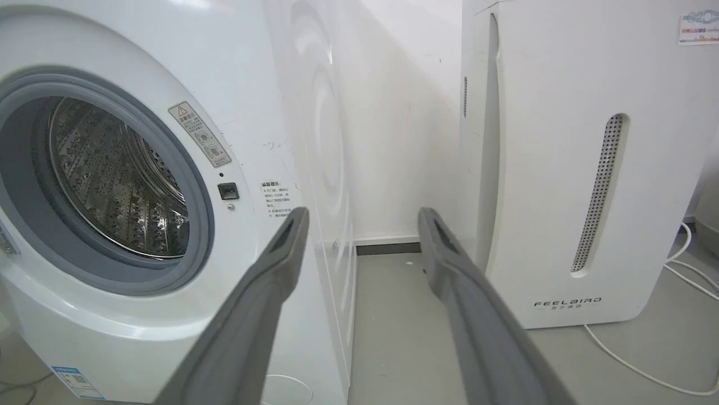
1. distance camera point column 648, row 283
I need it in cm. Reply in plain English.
From the viewpoint of this photo, point column 648, row 283 is 55.0cm away.
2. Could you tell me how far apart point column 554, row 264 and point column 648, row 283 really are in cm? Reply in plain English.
Point column 554, row 264 and point column 648, row 283 are 23.1cm apart.
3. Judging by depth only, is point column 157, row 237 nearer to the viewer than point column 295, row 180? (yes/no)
No
